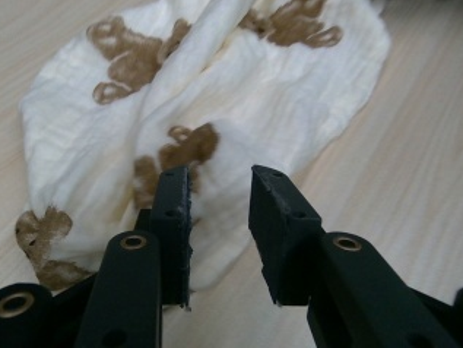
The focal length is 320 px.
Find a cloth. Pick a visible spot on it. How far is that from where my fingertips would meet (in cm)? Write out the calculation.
Where the fingertips would meet: at (219, 193), depth ≈ 11.4 cm
Cloth: at (216, 84), depth ≈ 17.9 cm
Forward = object depth - fingertip depth = 17.9 - 11.4 = 6.5 cm
Right of the fingertips ≈ 0.4 cm
Down from the fingertips ≈ -5.8 cm
Distance = √(forward² + right² + down²) = √(6.5² + 0.4² + (-5.8)²) = 8.7 cm
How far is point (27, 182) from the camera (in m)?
0.15
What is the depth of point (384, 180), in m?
0.17
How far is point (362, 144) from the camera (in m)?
0.18
